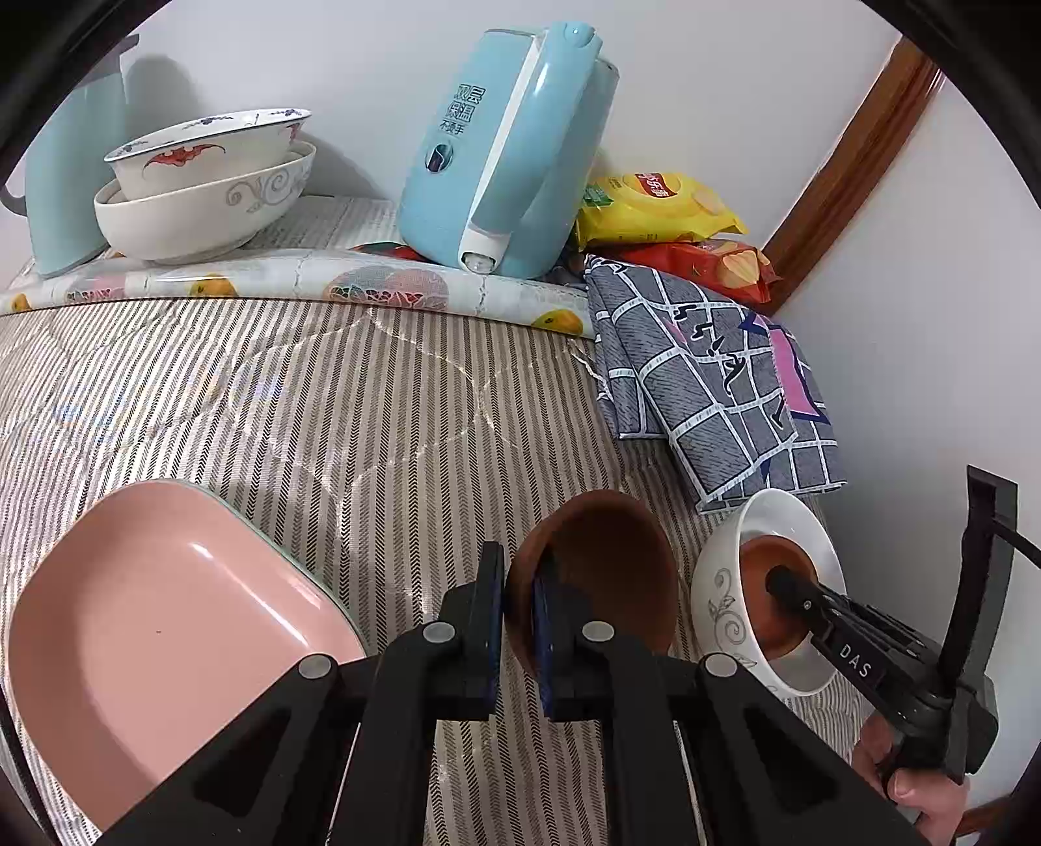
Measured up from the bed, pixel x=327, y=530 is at 0.0 centimeters.
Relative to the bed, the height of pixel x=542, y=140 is 13.8 centimeters.
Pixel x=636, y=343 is 5.1 centimeters above the bed.
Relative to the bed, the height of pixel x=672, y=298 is 6.4 centimeters.
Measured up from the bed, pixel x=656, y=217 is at 9.0 centimeters.
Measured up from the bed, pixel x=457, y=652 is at 9.6 centimeters.
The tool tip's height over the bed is 5.5 centimeters.
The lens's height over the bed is 17.6 centimeters.
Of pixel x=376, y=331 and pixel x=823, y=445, pixel x=376, y=331 is lower.
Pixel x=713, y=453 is 5.0 centimeters above the bed.
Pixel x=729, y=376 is 4.2 centimeters above the bed.
